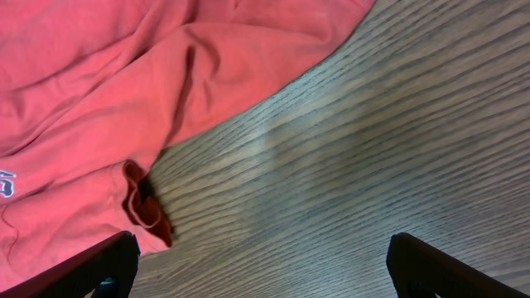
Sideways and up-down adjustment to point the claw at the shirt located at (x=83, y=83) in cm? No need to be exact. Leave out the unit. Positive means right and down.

[-16, -3]

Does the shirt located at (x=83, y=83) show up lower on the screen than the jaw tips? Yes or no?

No.

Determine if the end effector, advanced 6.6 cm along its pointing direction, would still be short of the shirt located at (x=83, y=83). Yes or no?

Yes.

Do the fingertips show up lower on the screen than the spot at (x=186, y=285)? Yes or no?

No.

